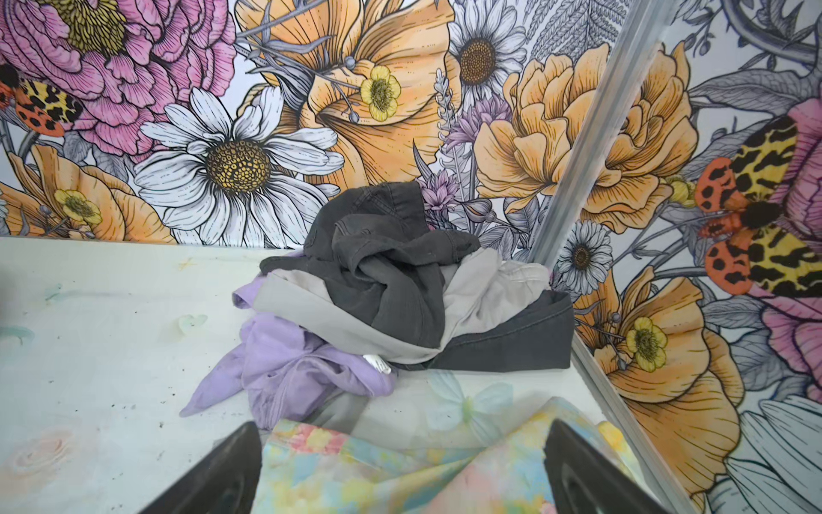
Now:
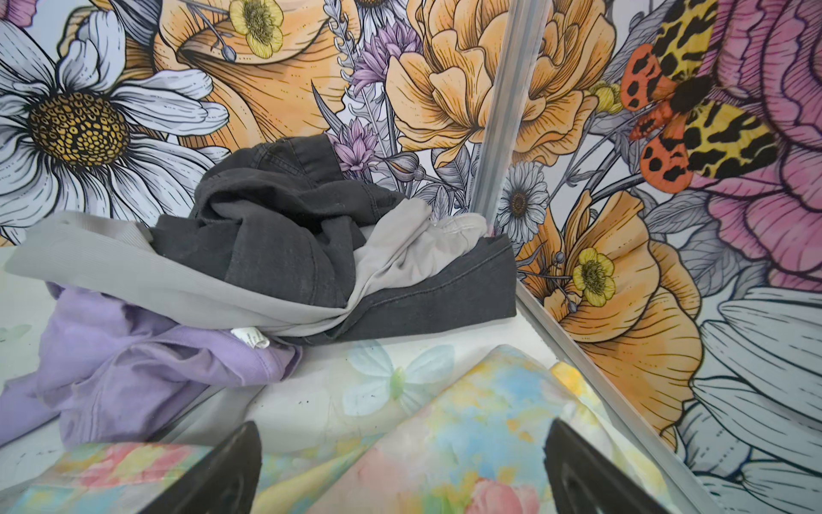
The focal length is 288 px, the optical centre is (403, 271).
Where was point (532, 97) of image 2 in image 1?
[608, 166]
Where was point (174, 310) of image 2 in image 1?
[336, 341]
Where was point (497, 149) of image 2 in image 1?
[568, 204]
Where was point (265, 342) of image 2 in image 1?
[388, 369]
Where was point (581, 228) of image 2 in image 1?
[640, 297]
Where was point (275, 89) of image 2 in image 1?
[383, 144]
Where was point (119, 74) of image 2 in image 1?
[273, 129]
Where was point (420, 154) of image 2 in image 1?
[494, 201]
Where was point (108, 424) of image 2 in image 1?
[288, 407]
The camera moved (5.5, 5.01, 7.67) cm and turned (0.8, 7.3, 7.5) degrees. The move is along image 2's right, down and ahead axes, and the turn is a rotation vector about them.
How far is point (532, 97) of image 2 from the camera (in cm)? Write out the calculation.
Same point in image 1: (608, 166)
Lens distortion: small, but non-square pixels can throw off triangulation
Depth: about 41.7 cm
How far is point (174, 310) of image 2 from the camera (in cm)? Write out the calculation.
Same point in image 1: (336, 341)
Lens distortion: small
Without the rotation = (336, 341) rotated by (-0.8, -7.3, -7.5) degrees = (306, 359)
Parallax in x = 306 - 174 = 132 px
Pixels from centre = 306 - 403 = -97 px
Depth = (focal length * move right - pixels from centre * move ahead) / parallax = (288 * 5.5 - (-97) * 7.67) / 132 = (1584 - (-743.99)) / 132 = 2327.99 / 132 = 17.6 cm
